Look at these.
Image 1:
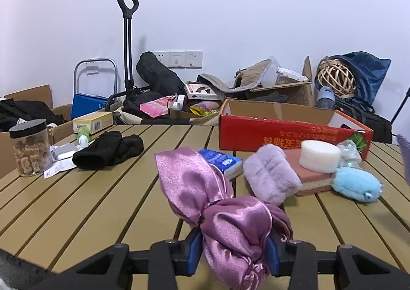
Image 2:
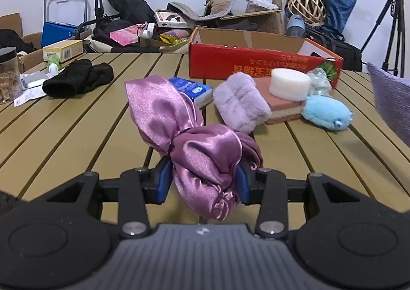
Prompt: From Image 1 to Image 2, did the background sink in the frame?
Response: No

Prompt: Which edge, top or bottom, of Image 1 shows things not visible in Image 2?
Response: Top

